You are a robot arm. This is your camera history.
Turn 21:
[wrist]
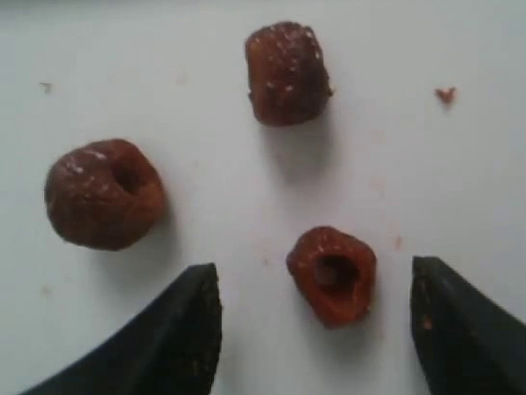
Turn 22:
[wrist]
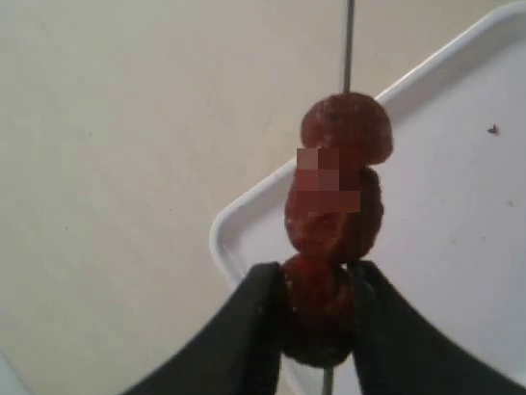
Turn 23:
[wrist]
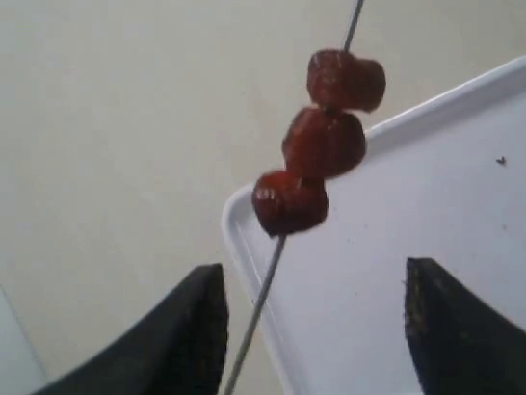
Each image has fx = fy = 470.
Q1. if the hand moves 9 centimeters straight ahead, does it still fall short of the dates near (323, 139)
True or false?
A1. False

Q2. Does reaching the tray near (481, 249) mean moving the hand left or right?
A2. right

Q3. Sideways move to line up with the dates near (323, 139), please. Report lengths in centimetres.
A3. 0.4 right

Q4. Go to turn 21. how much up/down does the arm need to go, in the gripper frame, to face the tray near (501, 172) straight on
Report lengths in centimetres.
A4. 2.6 up

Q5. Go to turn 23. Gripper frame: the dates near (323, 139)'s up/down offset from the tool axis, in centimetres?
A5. 2.6 up

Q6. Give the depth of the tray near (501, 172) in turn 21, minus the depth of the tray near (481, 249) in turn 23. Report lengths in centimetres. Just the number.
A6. -16.7

